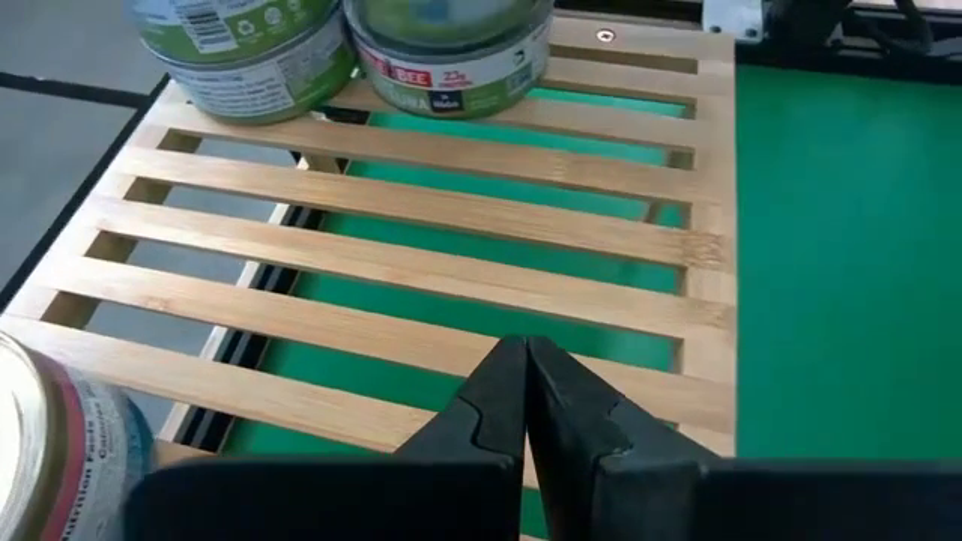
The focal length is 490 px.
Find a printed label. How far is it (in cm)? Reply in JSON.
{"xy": [469, 87], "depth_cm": 17.9}
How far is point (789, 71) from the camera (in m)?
0.43
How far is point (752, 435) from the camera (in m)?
0.30
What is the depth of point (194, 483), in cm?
3.3
